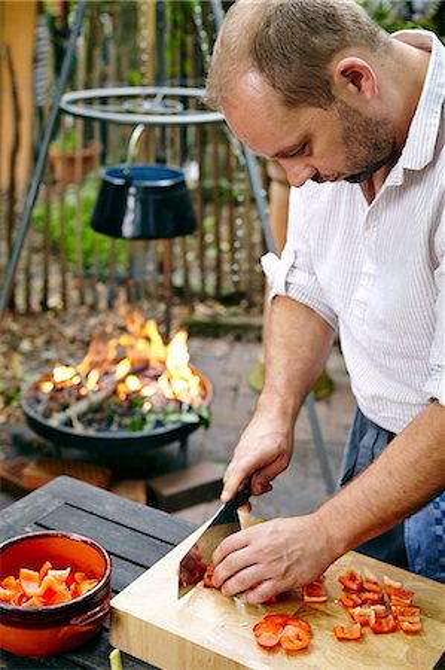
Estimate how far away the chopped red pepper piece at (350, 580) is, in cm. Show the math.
Edge pixels: (338, 581), (362, 581)
Actual size ≈ 4.7 cm
Apparent size = 362 - 338 = 24 px
Focal length ≈ 970 px
Distance = focal length × actual size / apparent size = 970 × 4.7 / 24 = 190.0 cm
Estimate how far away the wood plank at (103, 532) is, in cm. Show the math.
Edge pixels: (47, 513), (160, 558)
Actual size ≈ 27.4 cm
Apparent size = √((160 - 47)² + (558 - 513)²) = 122 px
Distance = focal length × actual size / apparent size = 970 × 27.4 / 122 = 217.9 cm
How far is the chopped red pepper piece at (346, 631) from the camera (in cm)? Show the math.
Edge pixels: (333, 634), (362, 632)
Actual size ≈ 5.2 cm
Apparent size = √((362 - 333)² + (634 - 632)²) = 29 px
Distance = focal length × actual size / apparent size = 970 × 5.2 / 29 = 173.9 cm
